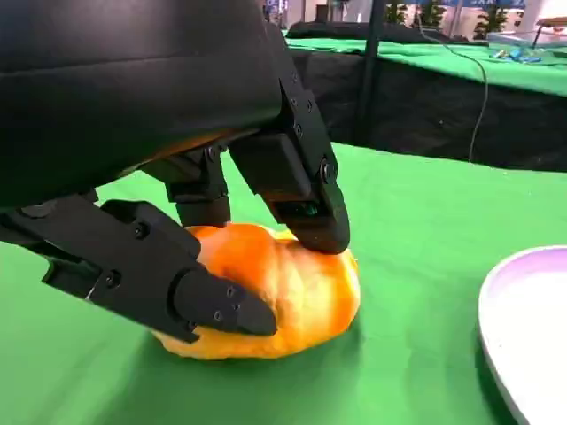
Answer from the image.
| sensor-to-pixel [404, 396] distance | 157 millimeters |
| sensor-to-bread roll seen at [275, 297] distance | 147 millimeters |
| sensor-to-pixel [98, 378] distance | 158 millimeters |
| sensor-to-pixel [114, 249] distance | 93 millimeters |
